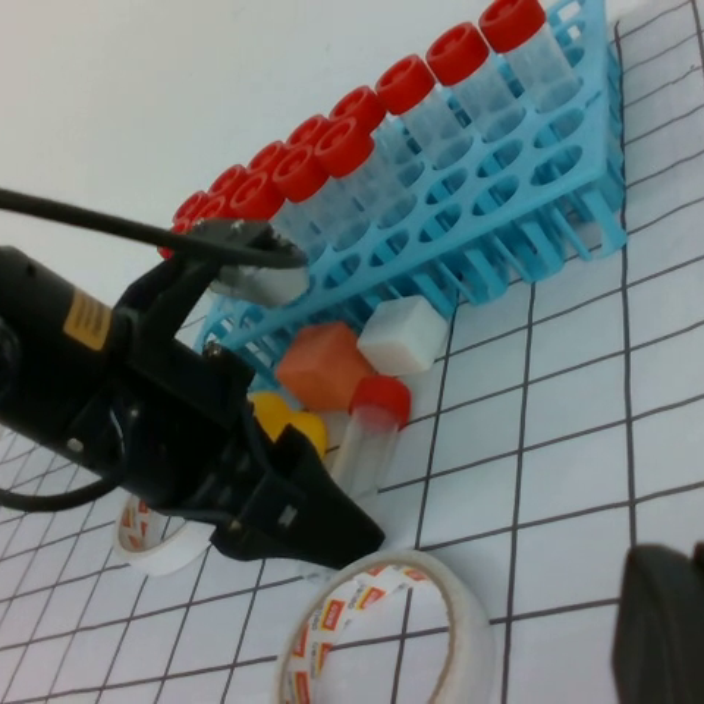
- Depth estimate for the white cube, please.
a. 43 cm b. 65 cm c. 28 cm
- a
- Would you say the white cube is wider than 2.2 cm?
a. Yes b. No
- a
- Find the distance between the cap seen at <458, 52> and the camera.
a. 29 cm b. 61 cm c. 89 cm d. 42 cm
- d
